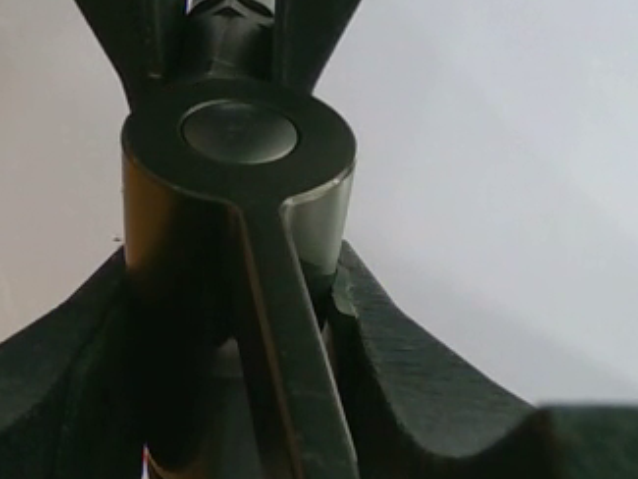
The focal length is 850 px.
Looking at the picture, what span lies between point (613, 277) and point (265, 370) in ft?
2.73

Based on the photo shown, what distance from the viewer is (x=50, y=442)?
76 millimetres

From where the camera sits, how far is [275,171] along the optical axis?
100 mm

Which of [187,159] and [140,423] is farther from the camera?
[140,423]

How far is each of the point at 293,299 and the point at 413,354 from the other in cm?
1.6

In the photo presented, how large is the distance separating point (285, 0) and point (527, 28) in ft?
2.25

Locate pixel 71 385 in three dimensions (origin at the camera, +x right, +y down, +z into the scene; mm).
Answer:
(-25, 14, 85)

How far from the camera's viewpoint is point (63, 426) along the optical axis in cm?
8.1

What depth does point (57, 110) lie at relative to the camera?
2.394ft

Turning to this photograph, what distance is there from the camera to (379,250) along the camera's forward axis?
80.9cm

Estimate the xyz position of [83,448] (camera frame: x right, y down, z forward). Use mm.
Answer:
(-24, 21, 88)

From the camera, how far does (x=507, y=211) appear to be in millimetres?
826

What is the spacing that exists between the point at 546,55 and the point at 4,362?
30.71 inches

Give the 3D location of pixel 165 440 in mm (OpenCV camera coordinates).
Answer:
(-21, 28, 120)

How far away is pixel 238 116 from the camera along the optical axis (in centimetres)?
10.7

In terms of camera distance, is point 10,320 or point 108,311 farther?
point 10,320

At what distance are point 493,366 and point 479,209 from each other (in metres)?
0.16

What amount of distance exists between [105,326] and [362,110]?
69.4 cm

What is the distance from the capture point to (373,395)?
8.5 cm

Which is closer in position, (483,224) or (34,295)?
(34,295)

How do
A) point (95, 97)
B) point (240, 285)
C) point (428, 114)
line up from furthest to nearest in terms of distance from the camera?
1. point (428, 114)
2. point (95, 97)
3. point (240, 285)

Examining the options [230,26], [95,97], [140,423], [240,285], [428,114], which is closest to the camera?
[240,285]

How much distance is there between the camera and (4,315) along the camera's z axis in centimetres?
75.4
